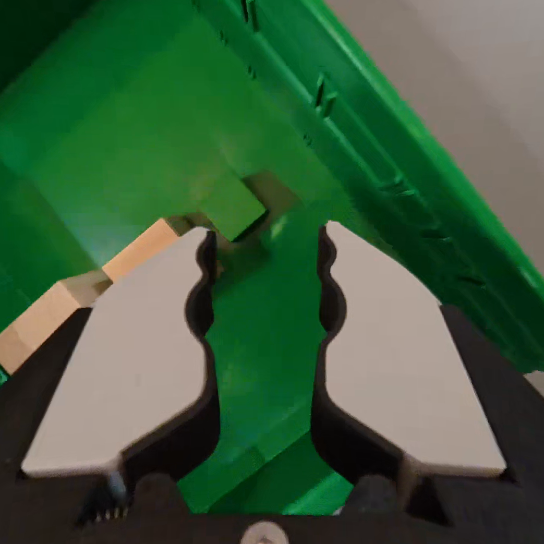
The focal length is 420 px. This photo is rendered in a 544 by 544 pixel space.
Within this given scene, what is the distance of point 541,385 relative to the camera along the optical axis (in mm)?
239

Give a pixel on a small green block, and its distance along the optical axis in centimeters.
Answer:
[231,206], 20.9 centimeters

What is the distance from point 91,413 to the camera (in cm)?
7.1

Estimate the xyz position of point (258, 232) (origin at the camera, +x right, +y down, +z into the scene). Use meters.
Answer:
(-0.008, -0.022, 0.235)

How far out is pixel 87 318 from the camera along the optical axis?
9.1cm

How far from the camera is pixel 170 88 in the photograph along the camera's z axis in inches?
9.02

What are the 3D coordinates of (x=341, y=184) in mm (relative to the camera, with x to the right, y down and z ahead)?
(38, -48, 229)

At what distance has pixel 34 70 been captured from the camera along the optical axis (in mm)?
231

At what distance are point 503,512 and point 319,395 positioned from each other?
0.099 ft

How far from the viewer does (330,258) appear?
0.111 meters

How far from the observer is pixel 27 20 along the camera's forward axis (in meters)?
0.208

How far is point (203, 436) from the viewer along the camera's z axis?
74 millimetres
